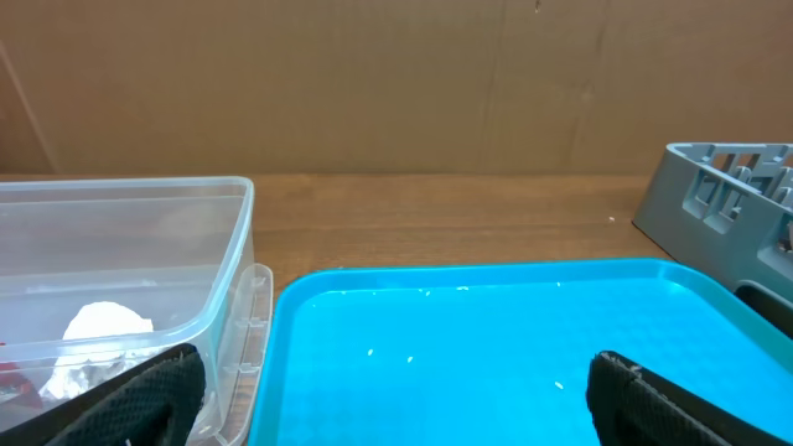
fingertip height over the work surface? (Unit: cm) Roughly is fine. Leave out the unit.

17

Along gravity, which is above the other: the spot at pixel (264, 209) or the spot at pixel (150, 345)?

spot at pixel (150, 345)

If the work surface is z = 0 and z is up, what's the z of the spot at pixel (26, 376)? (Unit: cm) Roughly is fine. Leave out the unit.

9

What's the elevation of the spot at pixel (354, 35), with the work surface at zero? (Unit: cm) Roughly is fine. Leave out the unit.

19

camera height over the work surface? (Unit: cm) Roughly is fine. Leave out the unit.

25

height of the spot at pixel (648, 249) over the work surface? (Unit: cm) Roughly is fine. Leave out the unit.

0

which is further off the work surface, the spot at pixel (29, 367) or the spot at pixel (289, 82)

spot at pixel (289, 82)

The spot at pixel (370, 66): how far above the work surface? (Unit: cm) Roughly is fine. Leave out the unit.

15

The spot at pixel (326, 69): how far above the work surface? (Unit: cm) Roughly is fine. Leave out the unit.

15

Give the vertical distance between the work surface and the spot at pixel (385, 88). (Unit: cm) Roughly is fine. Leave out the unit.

12

